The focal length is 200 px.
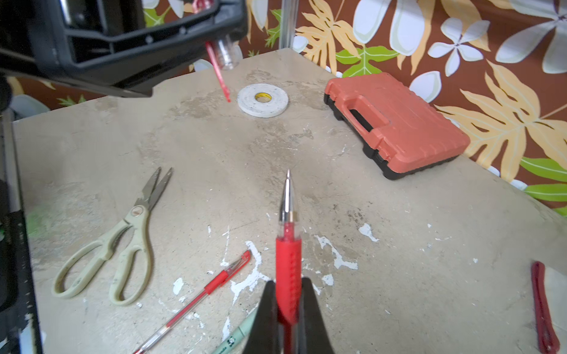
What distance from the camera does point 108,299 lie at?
237mm

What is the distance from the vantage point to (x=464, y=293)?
278 millimetres

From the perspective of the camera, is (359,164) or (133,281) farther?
(359,164)

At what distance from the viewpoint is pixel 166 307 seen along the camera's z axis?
238 mm

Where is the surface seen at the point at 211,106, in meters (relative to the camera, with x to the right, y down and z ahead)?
(-0.166, -0.153, 0.470)

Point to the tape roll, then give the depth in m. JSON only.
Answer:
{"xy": [263, 100], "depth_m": 0.497}

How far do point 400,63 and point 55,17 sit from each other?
0.61m

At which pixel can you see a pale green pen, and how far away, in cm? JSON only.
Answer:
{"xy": [235, 339], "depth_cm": 21.8}

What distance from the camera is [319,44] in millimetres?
659

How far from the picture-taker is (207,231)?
295 mm

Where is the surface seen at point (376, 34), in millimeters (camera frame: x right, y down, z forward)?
(237, -341, 519)

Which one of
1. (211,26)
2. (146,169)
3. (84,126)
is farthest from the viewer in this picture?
(84,126)

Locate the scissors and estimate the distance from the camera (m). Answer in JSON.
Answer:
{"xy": [137, 213], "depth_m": 0.290}

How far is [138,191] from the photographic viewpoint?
0.32 metres

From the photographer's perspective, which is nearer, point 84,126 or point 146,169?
point 146,169

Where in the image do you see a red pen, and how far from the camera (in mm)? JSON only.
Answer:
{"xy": [194, 304], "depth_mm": 238}

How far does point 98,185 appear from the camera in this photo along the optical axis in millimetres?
323

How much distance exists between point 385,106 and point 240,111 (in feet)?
1.04

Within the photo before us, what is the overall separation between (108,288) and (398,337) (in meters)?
0.35

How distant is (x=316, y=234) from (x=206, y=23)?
10.77 inches

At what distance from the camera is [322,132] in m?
0.45
